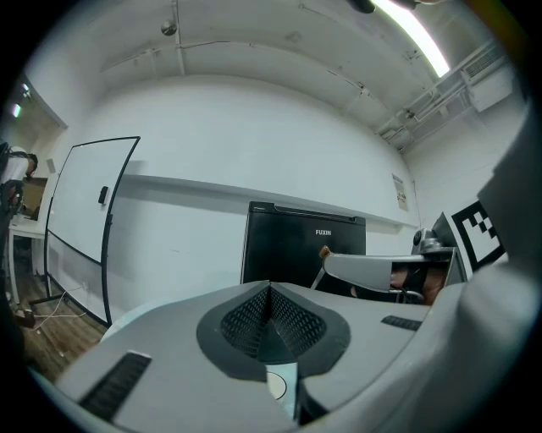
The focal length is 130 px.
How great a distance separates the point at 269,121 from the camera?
1.015 metres

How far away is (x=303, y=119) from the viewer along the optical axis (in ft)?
3.714

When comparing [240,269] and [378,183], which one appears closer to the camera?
[240,269]

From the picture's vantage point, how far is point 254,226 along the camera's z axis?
0.309m

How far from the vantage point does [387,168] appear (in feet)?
4.591

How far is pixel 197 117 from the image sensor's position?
0.860m

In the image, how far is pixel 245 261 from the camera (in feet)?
0.966

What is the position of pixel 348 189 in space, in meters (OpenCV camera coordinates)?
(0.717, -0.253, 1.073)

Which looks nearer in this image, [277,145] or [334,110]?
[277,145]

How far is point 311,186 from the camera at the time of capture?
3.185 feet

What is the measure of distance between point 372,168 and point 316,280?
165.0cm

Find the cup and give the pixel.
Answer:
[277, 387]

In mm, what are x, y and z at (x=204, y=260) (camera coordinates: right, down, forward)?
(-472, 312, 820)

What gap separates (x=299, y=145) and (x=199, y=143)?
82.4 centimetres

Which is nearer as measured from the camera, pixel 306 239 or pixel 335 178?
pixel 306 239

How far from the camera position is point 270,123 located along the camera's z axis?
1.010m

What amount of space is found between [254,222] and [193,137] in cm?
99.5

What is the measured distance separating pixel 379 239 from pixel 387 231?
0.230 meters
